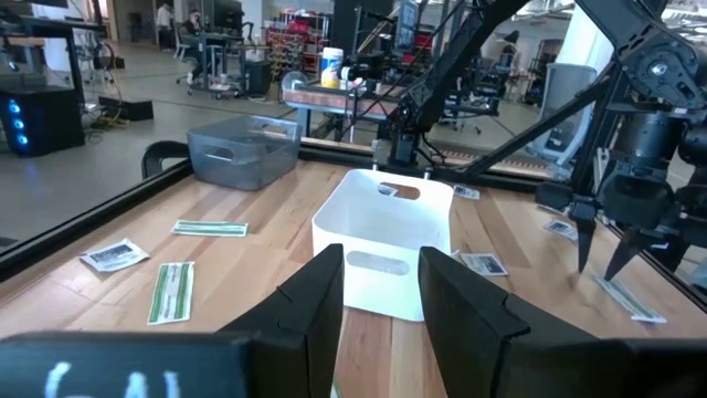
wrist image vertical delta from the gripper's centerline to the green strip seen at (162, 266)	Down: 5.5 in.
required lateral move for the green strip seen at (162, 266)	Left.
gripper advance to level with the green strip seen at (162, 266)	9.4 in.
